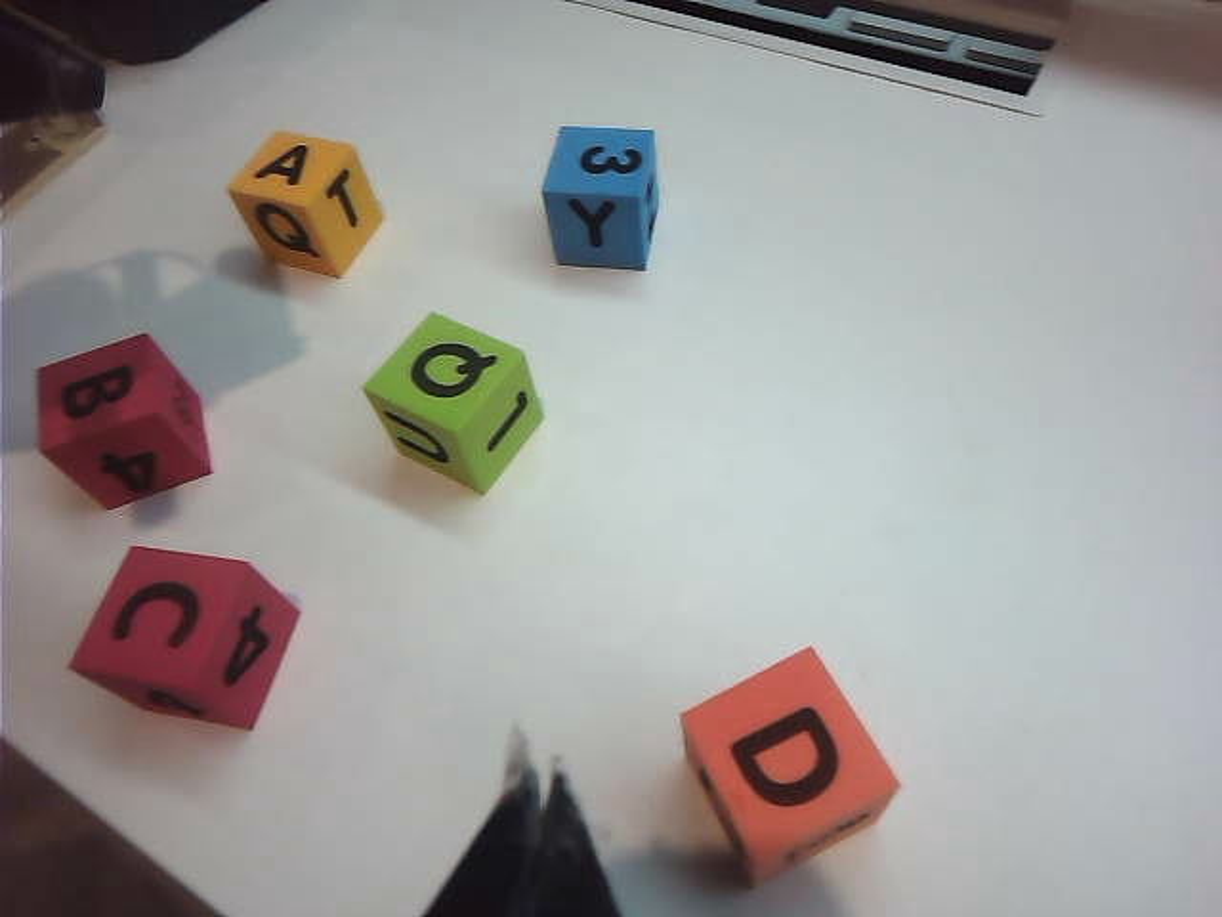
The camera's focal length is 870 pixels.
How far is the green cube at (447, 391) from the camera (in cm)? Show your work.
Actual size ≈ 7.0 cm
Edge pixels: (396, 351), (520, 448)
Size in pixels = √((520 - 396)² + (448 - 351)²) = 157 px
Distance = focal length · actual size / size in pixels = 870 · 7.0 / 157 = 38.8 cm
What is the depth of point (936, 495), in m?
0.375
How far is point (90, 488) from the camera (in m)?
0.396
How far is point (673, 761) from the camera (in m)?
0.325
